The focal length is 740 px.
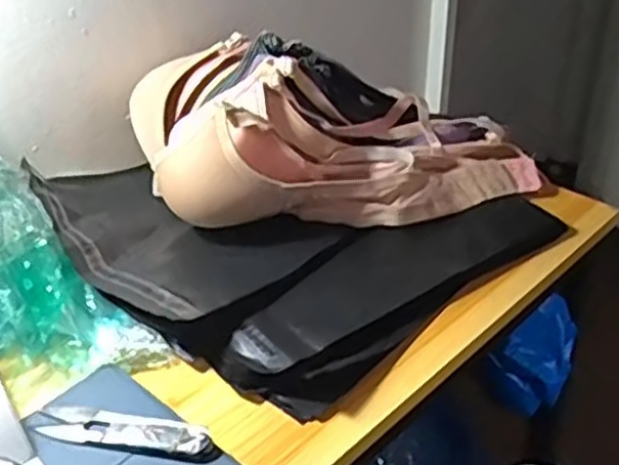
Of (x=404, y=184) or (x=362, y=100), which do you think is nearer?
(x=404, y=184)

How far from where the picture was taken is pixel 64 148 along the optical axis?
684 millimetres

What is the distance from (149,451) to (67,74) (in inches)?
14.42

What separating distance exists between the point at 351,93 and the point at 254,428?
353 millimetres

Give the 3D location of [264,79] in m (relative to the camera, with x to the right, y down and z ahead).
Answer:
(-0.037, -0.125, 0.607)

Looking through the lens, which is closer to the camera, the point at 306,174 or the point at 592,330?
the point at 306,174

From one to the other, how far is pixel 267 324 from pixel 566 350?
294 millimetres

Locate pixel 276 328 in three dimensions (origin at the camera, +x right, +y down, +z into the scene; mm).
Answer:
(-24, 70, 542)

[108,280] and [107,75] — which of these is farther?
[107,75]

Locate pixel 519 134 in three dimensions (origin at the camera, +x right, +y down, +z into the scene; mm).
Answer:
(539, -251, 1917)

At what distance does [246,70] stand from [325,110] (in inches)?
3.00

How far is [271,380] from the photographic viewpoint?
0.51 m

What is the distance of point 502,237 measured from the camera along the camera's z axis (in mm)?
633

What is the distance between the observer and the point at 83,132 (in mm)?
690

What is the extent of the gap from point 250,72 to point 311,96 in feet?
0.18

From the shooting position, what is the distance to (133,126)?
686 mm

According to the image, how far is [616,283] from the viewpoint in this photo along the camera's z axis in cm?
158.5

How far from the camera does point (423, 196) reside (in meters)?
0.65

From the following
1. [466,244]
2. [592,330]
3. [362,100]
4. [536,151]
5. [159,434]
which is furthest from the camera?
[536,151]

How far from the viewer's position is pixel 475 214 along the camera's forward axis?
65.3 centimetres

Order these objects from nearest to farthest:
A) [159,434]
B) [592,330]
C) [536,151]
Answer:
[159,434]
[592,330]
[536,151]

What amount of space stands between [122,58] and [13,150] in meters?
0.13

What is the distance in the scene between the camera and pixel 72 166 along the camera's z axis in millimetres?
691
